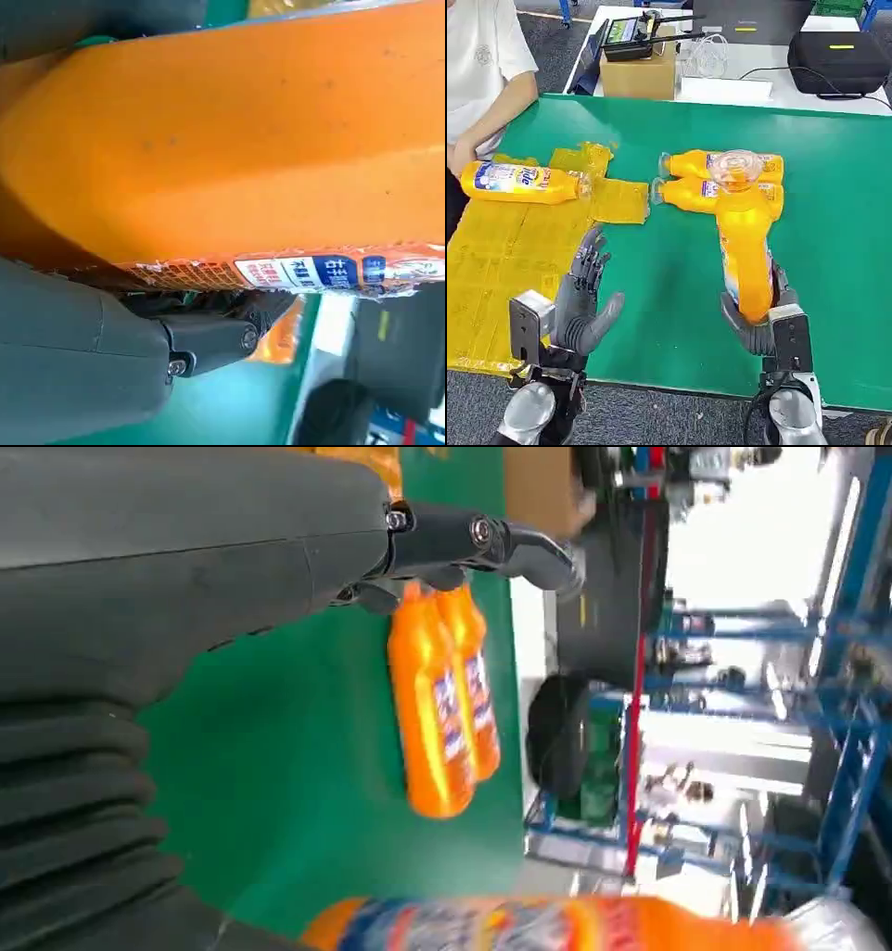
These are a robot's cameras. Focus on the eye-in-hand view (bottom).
**Next, the distance between the spot at x=416, y=780 and the spot at x=158, y=717. (in centimeters) A rough figure will do. Just the number.**
30

**What's the camera depth reading for the spot at x=420, y=622, in centimeters? A rough figure will do. Just the number.**
50

**camera to the spot at x=164, y=809 distance pls
(in centimeters) A rough figure will do. Just the number.**
30

**how far the spot at x=413, y=689 from the spot at x=164, y=809
(in centimeters) A rough figure will do. Just the number.**
27

**camera to the spot at x=417, y=642 distance pls
(in centimeters) A rough figure will do. Just the number.**
50

**How far away does the spot at x=416, y=780 sit from the point where this was shot, in centimeters? A rough figure will do. Just the number.**
54

